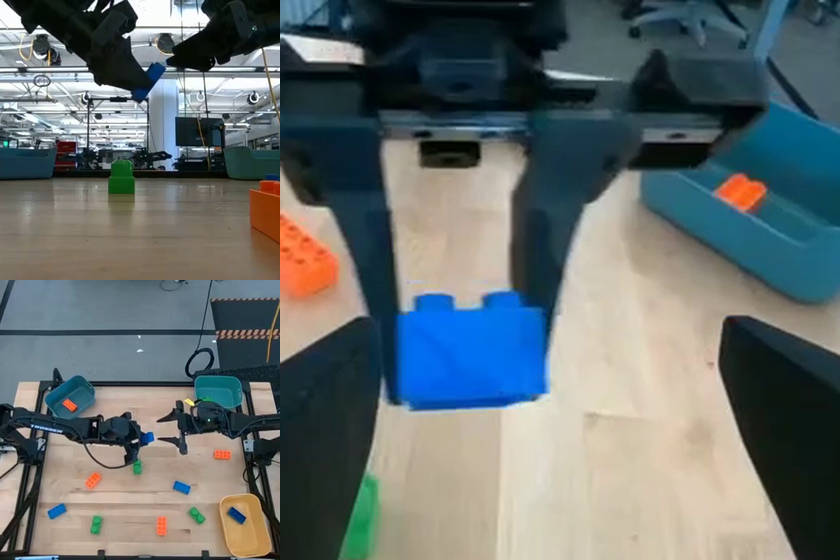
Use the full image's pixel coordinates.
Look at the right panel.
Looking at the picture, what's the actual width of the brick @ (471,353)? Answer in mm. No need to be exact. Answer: 24mm
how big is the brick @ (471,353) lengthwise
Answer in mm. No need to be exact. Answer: 36mm
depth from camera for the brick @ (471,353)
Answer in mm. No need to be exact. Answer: 150mm
